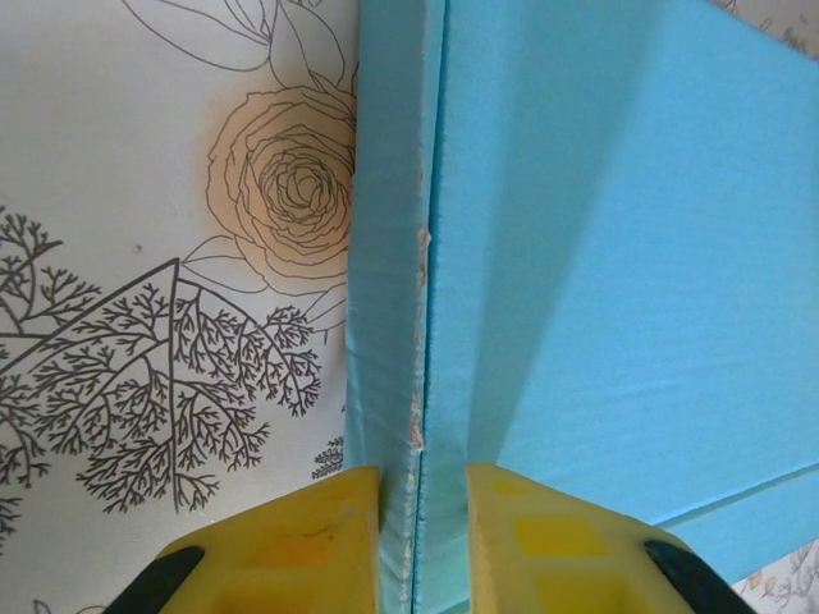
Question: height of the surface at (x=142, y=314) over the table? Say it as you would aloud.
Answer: Zero centimetres

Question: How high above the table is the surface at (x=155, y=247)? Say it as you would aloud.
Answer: Zero centimetres

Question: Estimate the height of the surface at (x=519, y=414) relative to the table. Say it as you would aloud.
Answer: Three centimetres

